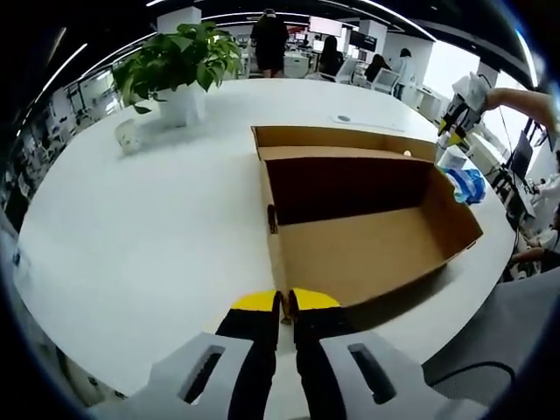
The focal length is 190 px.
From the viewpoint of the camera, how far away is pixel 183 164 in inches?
12.70

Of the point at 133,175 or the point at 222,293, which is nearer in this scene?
the point at 222,293

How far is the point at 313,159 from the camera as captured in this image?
0.661 ft

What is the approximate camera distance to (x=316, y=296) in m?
0.09

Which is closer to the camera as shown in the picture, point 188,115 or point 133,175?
point 133,175

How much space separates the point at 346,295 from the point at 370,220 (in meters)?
0.12

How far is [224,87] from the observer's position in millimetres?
708

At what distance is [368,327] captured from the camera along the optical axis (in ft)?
0.55

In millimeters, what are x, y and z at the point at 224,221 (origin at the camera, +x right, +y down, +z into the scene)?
(-86, 19, 248)

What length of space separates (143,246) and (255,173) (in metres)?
0.22

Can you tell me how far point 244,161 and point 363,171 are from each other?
0.21 meters

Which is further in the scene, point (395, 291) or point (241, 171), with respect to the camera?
point (241, 171)

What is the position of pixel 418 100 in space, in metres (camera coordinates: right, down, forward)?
(3.351, -2.734, 3.166)

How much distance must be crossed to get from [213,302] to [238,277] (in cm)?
4.2

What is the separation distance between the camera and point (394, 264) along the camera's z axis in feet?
0.71

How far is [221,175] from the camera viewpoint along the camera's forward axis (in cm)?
30.6

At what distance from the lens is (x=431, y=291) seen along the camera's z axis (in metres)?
0.19

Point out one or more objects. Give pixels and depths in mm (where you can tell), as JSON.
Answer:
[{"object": "pack", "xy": [465, 185]}, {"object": "potted plant", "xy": [179, 61]}, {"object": "white round table", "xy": [131, 246], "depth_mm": 204}, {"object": "brown shoe box", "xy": [367, 246], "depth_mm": 235}, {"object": "clear cup", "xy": [127, 136]}]
